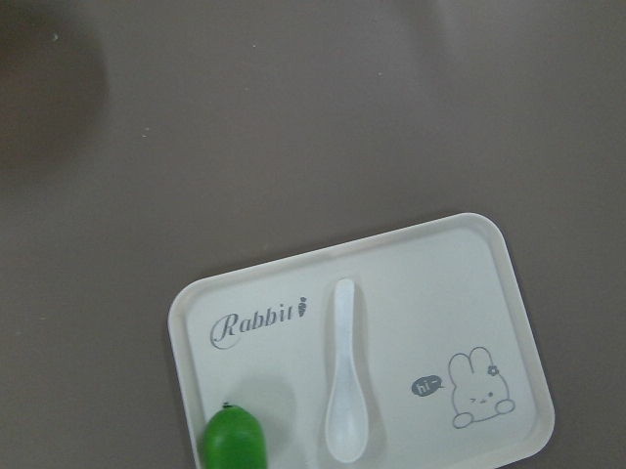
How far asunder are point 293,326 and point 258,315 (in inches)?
1.27

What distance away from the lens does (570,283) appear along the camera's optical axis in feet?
1.418

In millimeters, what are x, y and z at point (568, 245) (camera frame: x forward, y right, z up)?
(437, 246, -8)

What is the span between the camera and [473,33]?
45.8 cm

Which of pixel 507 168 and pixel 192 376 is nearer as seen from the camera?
pixel 192 376

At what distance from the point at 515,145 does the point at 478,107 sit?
0.051m

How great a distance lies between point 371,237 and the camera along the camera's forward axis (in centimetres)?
41.4

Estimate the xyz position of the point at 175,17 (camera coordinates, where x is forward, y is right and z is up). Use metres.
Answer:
(0.425, -0.129, 0.206)

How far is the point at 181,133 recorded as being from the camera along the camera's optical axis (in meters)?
0.410

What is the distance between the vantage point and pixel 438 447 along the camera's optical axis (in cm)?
39.4

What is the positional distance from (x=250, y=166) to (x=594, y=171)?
0.338m

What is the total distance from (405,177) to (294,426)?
24.3 centimetres

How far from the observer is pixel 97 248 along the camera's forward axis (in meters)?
0.388

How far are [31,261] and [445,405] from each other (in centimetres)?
37.5

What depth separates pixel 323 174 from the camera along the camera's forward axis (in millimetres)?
420

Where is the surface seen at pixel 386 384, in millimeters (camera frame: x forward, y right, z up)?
(397, 64, -129)

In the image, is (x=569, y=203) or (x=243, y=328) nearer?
(x=243, y=328)

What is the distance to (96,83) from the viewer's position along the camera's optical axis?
40.8cm

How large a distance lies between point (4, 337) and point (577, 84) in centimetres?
58.2

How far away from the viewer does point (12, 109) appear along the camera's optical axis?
1.300 ft
